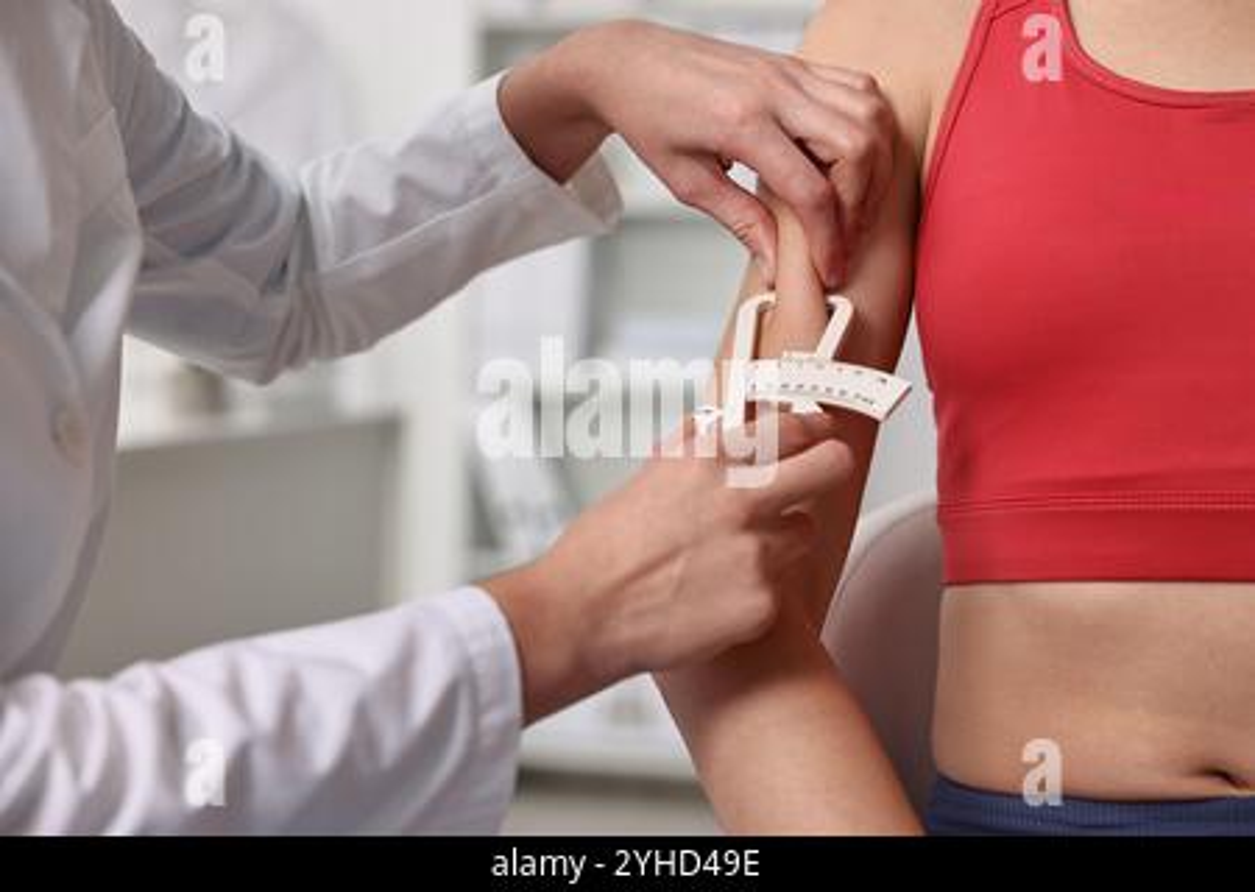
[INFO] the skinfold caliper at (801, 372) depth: 114.0 centimeters
